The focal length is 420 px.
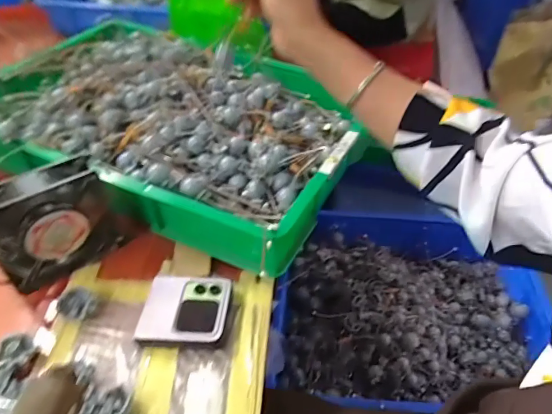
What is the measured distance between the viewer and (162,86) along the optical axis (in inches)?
26.17

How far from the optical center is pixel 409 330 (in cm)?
85.7

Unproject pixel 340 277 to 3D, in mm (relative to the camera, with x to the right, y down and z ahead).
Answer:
(165, 178, 1063)

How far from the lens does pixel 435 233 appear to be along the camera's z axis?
1128 mm

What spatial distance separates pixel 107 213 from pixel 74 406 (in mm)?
373

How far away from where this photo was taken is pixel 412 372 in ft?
2.676

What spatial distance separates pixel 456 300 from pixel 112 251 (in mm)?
805

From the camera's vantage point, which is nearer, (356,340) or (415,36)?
(356,340)

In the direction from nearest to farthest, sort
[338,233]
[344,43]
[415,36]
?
[344,43], [338,233], [415,36]

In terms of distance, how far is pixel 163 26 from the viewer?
1.120 m

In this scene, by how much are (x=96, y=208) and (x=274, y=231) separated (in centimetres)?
24.4

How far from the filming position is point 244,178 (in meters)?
0.568

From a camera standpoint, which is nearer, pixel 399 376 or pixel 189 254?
pixel 189 254

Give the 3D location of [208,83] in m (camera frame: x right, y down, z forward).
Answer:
(-0.110, -0.205, 0.715)

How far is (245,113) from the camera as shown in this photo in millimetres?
648

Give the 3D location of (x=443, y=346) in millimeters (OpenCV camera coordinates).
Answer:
(356, 297, 879)

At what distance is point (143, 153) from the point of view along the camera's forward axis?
0.559 m

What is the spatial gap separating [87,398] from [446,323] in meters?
0.792

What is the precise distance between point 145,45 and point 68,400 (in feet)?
2.523

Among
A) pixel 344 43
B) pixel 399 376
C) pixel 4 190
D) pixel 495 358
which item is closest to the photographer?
pixel 344 43

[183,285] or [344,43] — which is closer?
[344,43]

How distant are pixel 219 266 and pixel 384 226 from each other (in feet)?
2.360

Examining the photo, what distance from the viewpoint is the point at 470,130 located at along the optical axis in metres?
0.392
